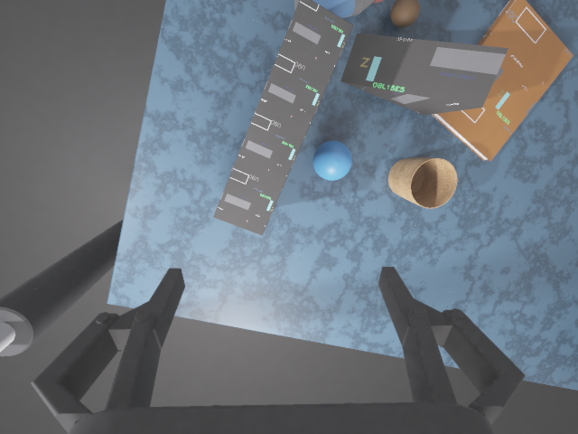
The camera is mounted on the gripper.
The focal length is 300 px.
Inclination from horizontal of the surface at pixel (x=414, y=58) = 40°
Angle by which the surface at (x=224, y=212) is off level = 0°
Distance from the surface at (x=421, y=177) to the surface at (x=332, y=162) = 7.4 inches
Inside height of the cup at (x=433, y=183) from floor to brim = 3.1 inches
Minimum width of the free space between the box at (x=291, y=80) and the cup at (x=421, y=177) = 7.0 inches
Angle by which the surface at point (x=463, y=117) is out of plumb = 90°
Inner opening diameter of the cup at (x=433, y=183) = 2.8 inches
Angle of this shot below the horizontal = 74°
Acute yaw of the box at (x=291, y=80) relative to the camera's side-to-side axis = 66°
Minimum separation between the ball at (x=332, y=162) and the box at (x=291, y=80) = 1.7 inches
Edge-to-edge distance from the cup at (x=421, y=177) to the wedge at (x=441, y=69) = 2.6 inches
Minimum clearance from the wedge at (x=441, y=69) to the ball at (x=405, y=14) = 0.9 inches
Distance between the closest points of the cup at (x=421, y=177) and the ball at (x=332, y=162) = 3.1 inches
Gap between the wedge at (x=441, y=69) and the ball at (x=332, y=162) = 3.5 inches
